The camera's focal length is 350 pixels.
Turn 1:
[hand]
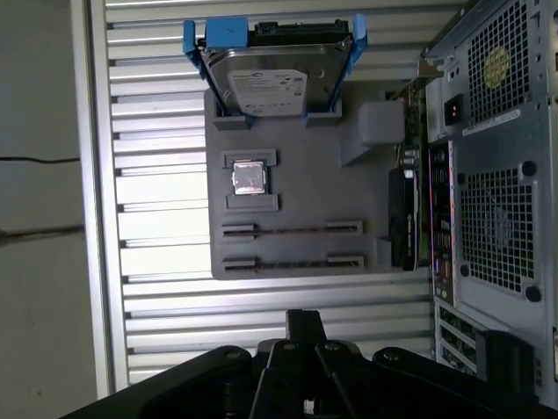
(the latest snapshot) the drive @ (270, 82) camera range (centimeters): 27.2
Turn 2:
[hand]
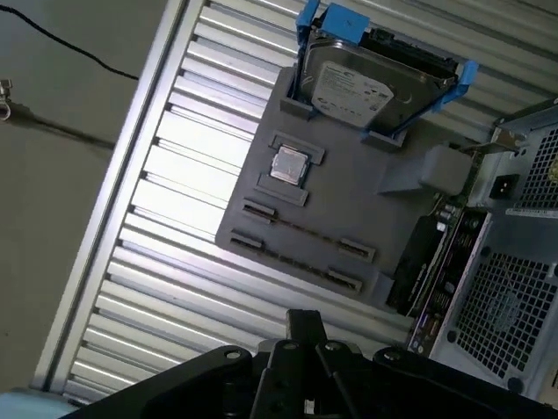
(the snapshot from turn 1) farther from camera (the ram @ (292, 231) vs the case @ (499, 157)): ram
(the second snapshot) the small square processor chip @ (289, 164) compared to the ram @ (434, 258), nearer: ram
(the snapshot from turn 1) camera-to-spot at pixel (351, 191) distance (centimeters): 36.8
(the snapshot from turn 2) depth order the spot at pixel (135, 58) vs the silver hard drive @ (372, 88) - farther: spot at pixel (135, 58)
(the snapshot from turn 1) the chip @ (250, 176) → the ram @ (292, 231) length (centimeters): 7.1
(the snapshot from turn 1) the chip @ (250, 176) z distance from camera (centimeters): 35.7
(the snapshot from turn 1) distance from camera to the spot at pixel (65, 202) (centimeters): 115.0
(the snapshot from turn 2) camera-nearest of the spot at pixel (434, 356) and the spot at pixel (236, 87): spot at pixel (434, 356)
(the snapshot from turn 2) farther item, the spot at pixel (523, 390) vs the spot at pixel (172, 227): spot at pixel (172, 227)
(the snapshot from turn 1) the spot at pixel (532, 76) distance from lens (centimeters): 21.8
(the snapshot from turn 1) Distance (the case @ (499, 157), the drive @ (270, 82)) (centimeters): 18.0
